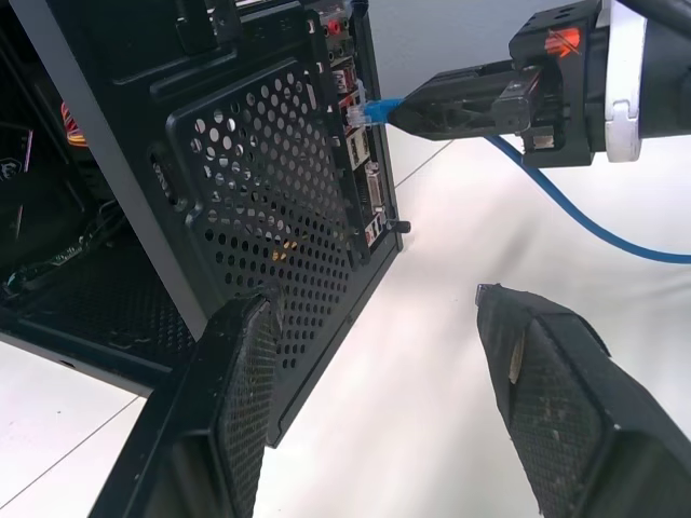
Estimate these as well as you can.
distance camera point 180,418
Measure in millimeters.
60

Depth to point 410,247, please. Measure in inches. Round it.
13

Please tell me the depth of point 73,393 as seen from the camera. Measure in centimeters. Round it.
27

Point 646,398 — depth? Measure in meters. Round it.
0.06

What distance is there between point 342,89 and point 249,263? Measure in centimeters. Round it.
12

